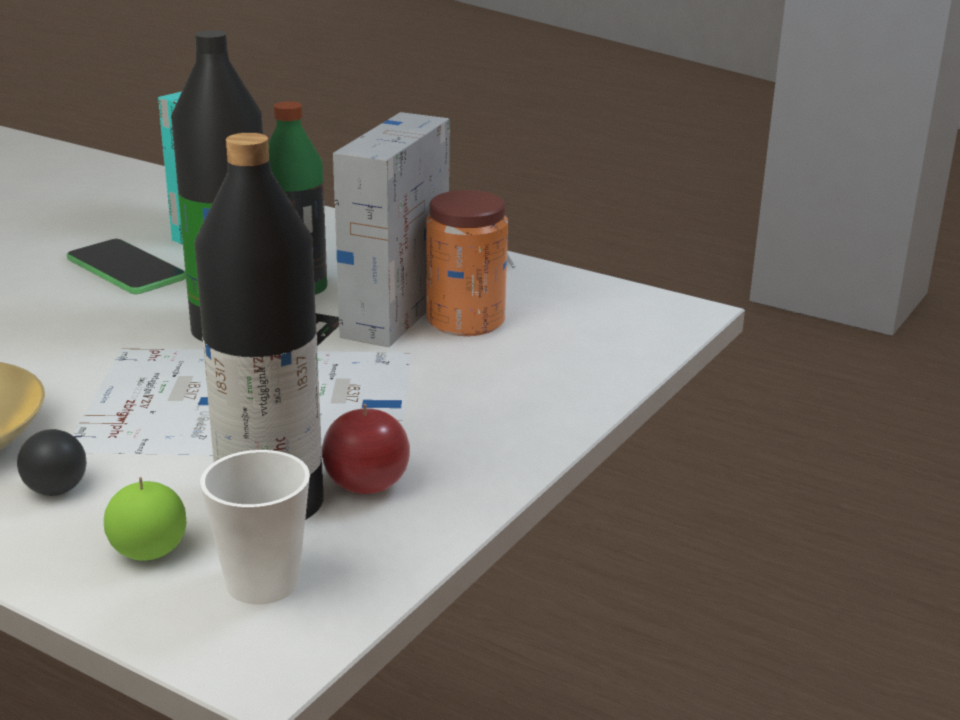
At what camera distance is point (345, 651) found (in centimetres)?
91.3

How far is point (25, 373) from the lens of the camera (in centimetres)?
119.6

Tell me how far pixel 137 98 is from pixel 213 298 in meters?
3.86

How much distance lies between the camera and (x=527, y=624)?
78.08 inches

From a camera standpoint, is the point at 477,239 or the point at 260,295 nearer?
the point at 260,295

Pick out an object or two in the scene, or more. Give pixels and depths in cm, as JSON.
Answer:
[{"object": "phone", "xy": [126, 266], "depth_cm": 151.0}, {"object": "ball", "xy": [51, 462], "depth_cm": 105.5}]

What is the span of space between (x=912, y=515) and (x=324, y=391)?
1.38 meters

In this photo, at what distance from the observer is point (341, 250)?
132.0 centimetres

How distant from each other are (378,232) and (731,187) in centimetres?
269.8

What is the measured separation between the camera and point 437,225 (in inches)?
52.42

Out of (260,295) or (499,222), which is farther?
(499,222)

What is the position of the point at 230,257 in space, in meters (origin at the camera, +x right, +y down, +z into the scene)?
(-0.181, -0.074, 0.944)

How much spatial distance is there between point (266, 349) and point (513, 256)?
2.119ft

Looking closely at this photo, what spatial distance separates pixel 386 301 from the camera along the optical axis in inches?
52.18

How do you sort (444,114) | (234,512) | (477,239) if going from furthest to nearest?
1. (444,114)
2. (477,239)
3. (234,512)

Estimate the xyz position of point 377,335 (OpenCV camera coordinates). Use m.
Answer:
(-0.106, -0.025, 1.347)

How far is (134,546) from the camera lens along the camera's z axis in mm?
978

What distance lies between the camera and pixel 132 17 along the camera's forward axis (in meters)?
5.76
